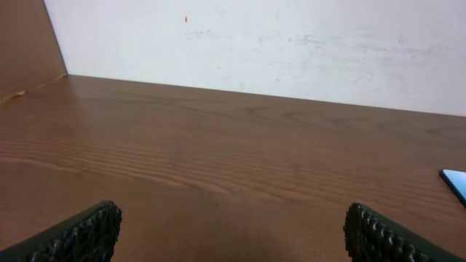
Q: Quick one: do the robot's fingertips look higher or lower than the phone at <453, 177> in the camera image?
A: In the camera image, the robot's fingertips appear lower than the phone at <453, 177>.
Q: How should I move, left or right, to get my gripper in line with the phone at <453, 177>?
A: From what I can see, right.
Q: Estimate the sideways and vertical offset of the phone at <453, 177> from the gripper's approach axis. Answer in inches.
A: Move the gripper 13.5 inches right and 6.0 inches down.
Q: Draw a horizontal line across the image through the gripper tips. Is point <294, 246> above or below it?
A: Point <294, 246> appears below the gripper tips in the image.
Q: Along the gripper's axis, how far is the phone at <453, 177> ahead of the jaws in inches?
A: 8.9 inches along the approach axis.
